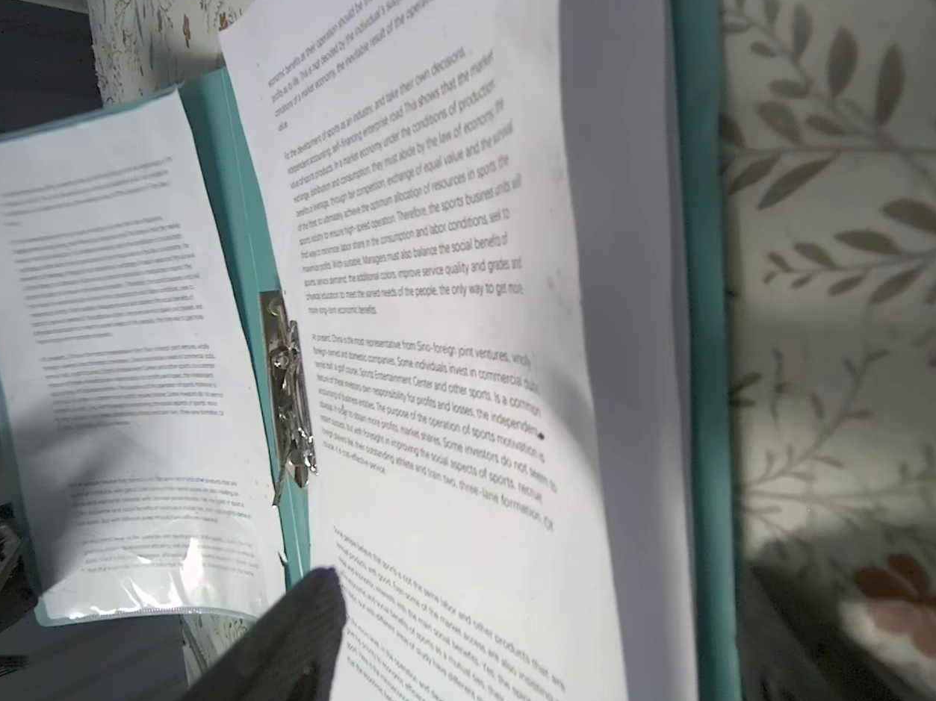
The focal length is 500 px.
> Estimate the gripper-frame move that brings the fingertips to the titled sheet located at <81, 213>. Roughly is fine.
I'd say 0.23 metres to the left, 0.01 metres up and 0.19 metres forward.
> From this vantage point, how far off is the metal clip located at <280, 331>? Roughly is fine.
That's 0.24 metres.
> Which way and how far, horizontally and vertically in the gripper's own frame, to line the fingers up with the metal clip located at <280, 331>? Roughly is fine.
In the tool frame, pointing the fingers straight at the metal clip located at <280, 331> calls for a shift of 0.12 metres to the left and 0.03 metres down.
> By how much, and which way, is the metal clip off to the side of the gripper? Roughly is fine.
About 0.12 metres to the left, I think.
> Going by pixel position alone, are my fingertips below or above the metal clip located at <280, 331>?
The fingertips appear below the metal clip located at <280, 331> in the image.
